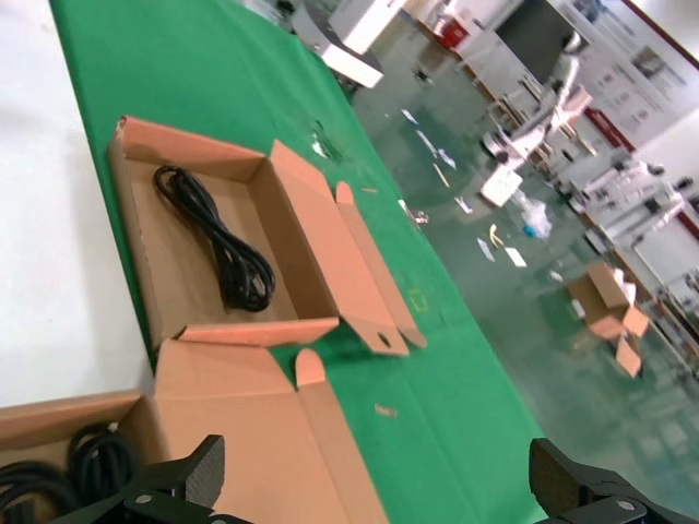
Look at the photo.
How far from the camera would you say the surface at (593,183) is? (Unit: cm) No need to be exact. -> 577 cm or so.
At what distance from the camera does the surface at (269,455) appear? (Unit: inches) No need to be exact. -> Approximately 14 in.
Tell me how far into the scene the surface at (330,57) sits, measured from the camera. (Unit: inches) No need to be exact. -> Its depth is about 116 in.
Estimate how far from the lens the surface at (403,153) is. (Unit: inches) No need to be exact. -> Looks like 137 in.
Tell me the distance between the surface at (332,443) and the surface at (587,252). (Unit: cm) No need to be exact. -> Approximately 612 cm.
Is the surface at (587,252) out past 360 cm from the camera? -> yes
